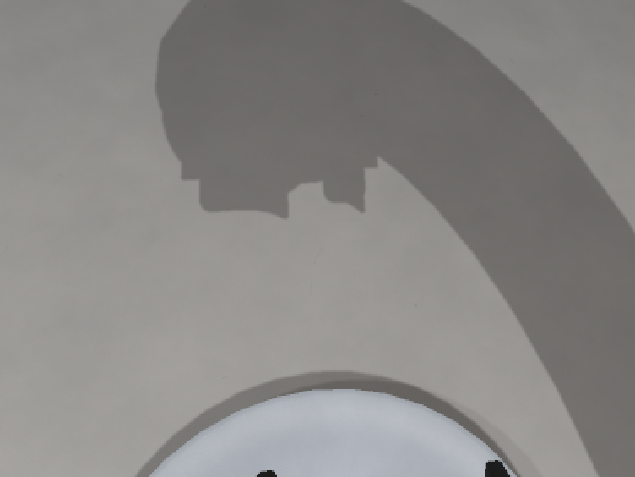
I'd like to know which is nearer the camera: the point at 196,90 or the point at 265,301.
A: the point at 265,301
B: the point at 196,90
A

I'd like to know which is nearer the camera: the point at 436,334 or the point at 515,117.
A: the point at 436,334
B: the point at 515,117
A

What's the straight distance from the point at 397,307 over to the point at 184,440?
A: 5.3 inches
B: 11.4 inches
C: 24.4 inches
A

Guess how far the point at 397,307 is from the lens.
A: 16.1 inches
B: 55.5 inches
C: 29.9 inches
A

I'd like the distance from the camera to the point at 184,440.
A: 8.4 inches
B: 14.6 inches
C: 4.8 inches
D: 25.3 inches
B

